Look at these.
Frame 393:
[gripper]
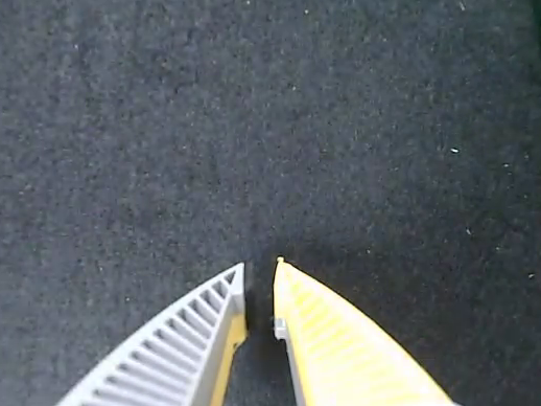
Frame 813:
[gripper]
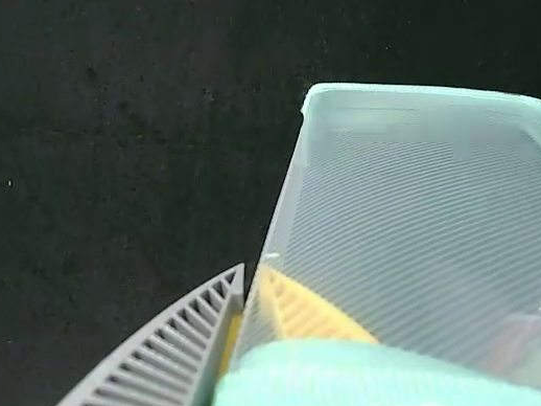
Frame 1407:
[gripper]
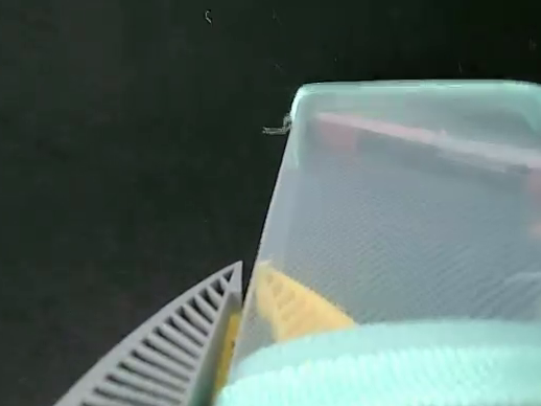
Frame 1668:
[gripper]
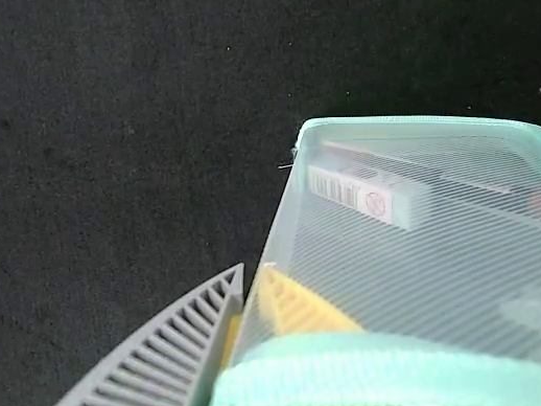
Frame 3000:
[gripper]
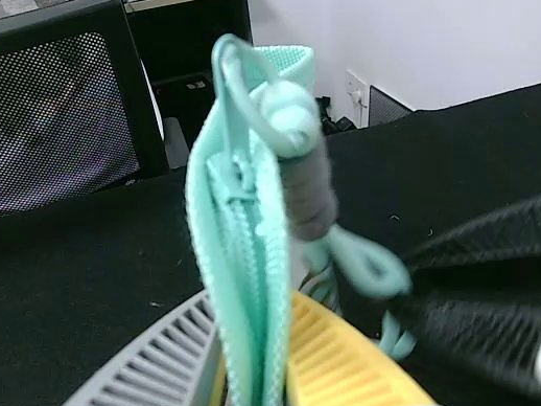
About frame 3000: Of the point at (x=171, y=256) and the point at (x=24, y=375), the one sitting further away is the point at (x=171, y=256).
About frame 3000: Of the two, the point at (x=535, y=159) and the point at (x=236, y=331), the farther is the point at (x=535, y=159).
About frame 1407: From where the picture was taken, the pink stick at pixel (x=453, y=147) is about 195 millimetres away.
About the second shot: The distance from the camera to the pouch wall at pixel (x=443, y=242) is 182 millimetres.
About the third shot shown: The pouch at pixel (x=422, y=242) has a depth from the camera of 179 millimetres.
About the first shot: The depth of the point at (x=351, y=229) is 152 millimetres.
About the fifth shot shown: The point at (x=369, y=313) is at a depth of 308 millimetres.
